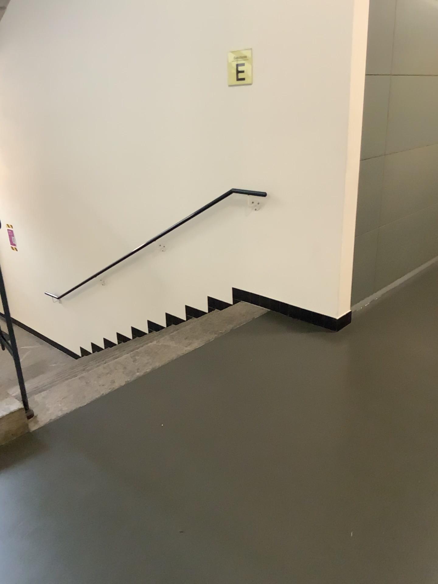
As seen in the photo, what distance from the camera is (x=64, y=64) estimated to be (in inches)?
183

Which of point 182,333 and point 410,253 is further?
point 410,253

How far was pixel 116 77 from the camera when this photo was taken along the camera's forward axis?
4184mm

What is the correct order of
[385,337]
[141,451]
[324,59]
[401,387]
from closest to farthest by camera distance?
[141,451] → [401,387] → [324,59] → [385,337]

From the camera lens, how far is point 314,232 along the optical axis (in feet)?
10.6

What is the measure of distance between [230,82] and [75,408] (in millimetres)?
2347

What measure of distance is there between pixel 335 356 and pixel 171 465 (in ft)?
4.30

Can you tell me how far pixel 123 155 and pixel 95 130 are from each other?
1.43ft

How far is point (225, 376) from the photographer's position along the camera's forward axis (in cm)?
279

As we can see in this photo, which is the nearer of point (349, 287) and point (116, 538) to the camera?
point (116, 538)

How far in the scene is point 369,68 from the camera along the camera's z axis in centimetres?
296

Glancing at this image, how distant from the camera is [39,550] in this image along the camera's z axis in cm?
173

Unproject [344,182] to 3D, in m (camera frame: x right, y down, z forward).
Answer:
(0.77, -0.63, 2.96)

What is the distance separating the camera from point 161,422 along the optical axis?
2406 millimetres

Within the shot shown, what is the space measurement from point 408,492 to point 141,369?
1.60 metres

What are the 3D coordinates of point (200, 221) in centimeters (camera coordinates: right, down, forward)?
(-14, -53, 398)

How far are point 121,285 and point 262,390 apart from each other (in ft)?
8.78

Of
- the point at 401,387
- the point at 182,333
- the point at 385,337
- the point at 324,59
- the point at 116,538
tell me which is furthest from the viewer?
the point at 182,333

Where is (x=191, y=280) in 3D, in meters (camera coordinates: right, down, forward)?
(-0.23, -0.04, 4.27)

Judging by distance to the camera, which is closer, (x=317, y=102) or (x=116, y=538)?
(x=116, y=538)

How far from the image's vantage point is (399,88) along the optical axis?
3383 mm

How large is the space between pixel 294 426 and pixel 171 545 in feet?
2.77

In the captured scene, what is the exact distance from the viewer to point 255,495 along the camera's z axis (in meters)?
1.93
